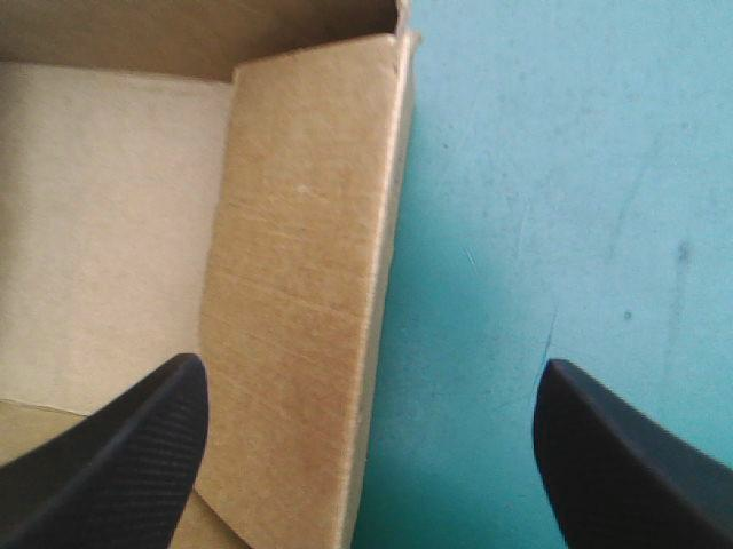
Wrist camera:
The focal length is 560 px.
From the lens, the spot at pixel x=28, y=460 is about 3.1 in away.
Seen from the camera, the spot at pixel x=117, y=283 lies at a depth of 11.3 in.
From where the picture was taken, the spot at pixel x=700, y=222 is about 10.1 in away.
